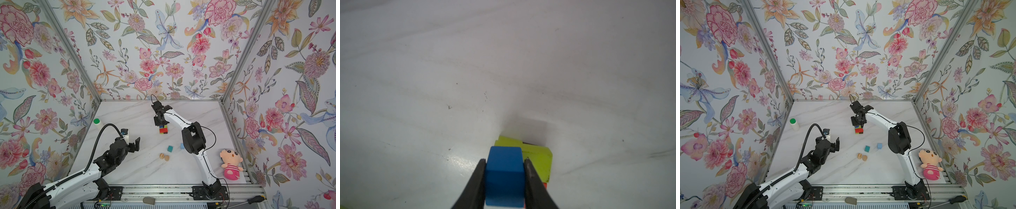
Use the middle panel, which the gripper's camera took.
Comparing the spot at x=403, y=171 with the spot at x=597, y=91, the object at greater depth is the spot at x=403, y=171.
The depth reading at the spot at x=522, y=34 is 13.9 cm.
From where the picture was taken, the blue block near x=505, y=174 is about 8.3 cm away.
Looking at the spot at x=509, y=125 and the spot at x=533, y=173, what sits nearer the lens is the spot at x=533, y=173.
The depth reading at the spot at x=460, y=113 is 14.9 cm.
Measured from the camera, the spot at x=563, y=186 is 15.0 cm away.
